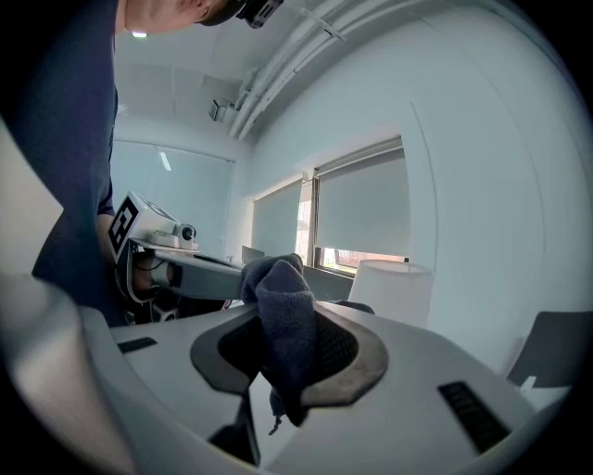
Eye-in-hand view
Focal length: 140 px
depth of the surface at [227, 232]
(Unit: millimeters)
2027 mm

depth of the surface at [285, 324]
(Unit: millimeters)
78 mm

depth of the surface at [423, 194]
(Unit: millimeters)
412 mm

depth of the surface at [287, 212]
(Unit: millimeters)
1383 mm

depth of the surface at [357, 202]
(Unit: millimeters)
820 mm

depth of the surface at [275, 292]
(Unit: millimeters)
84 mm

